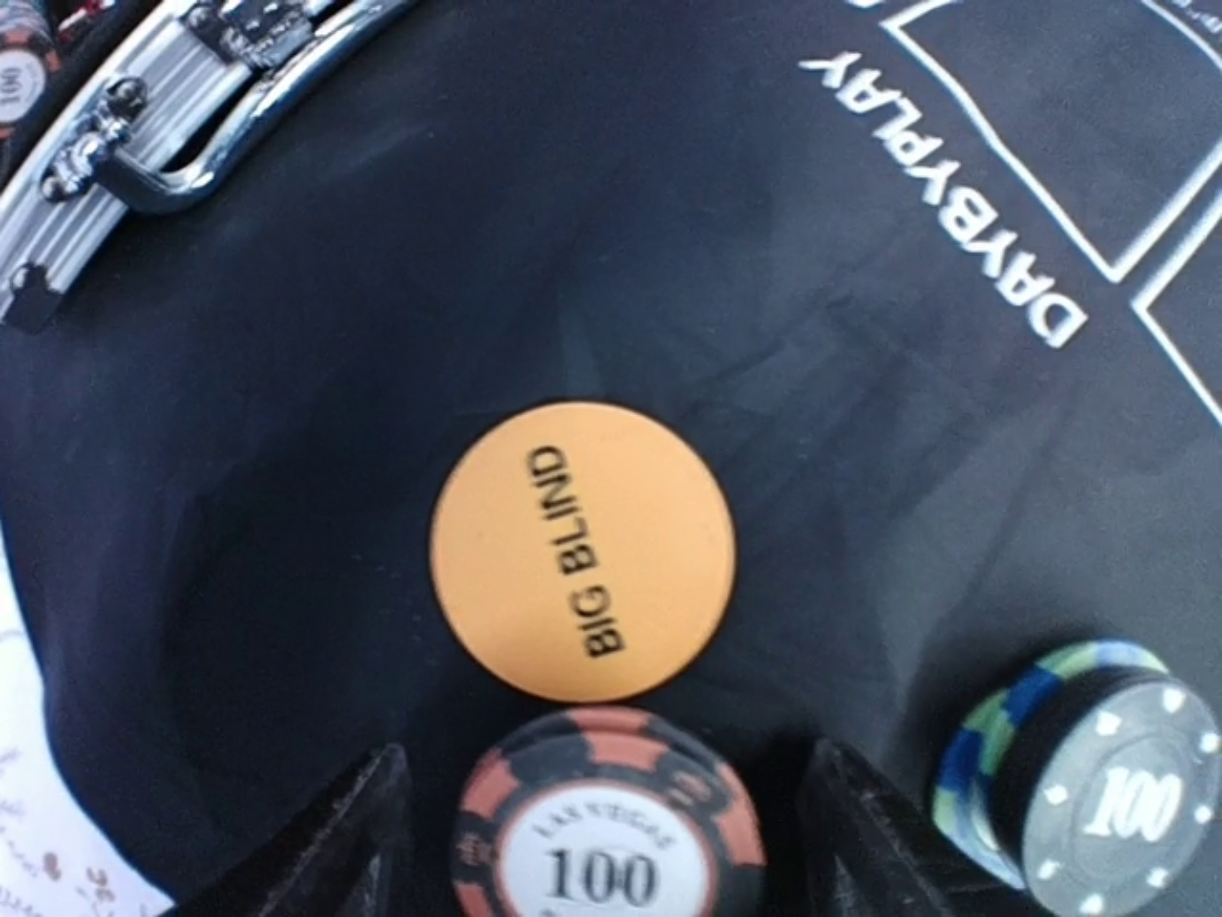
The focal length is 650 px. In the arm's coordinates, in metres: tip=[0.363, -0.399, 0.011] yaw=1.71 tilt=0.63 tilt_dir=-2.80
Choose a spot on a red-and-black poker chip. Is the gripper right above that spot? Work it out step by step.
Red-and-black poker chip: at (608, 843)
Where the gripper would land: (607, 779)
Error right in the image ≈ 0.004 m
Error up in the image ≈ -0.001 m
Image right, in the arm's axes = (cos(yaw), sin(yaw)) = (cos(1.71), sin(1.71)) = (-0.139, 0.990)
Image up, in the arm's axes = (-sin(yaw), cos(yaw)) = (-0.990, -0.139)
Move = error right · image right + error up · image up = 0.004 · (-0.139, 0.990) + (-0.001) · (-0.990, -0.139) = (0.000, 0.004) m
Goal = tip + move = (0.363, -0.399) + (0.000, 0.004) = (0.363, -0.395) m
Length of the move = √(0.000² + 0.004²) = 0.004 m
Lined up (within 0.02 m)? 0.004 < 0.02, so yes
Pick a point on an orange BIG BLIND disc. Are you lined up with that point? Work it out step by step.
Orange BIG BLIND disc: at (581, 553)
Where the gripper would land: (607, 779)
Error right in the image ≈ -0.004 m
Error up in the image ≈ 0.037 m
Image right, in the arm's axes = (cos(yaw), sin(yaw)) = (cos(1.71), sin(1.71)) = (-0.139, 0.990)
Image up, in the arm's axes = (-sin(yaw), cos(yaw)) = (-0.990, -0.139)
Move = error right · image right + error up · image up = -0.004 · (-0.139, 0.990) + 0.037 · (-0.990, -0.139) = (-0.036, -0.009) m
Goal = tip + move = (0.363, -0.399) + (-0.036, -0.009) = (0.327, -0.408) m
Length of the move = √((-0.036)² + (-0.009)²) = 0.037 m
Lined up (within 0.02 m)? 0.037 ≥ 0.02, so no
